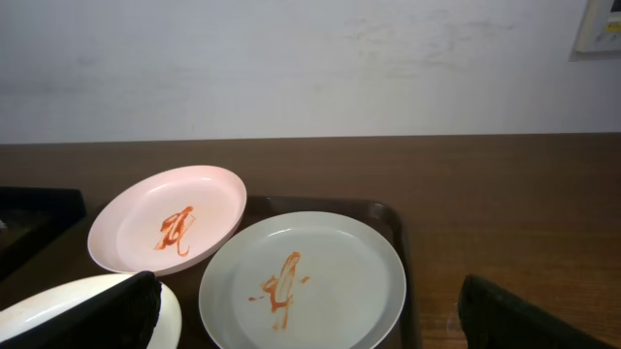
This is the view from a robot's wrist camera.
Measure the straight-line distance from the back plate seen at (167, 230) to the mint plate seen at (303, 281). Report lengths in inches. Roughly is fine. About 7 inches
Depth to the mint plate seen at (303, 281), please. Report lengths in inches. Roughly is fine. About 12 inches
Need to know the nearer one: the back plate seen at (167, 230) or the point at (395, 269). The point at (395, 269)
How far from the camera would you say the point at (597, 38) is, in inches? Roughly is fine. About 19 inches
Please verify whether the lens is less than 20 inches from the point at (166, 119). No
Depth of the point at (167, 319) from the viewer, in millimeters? About 261 millimeters
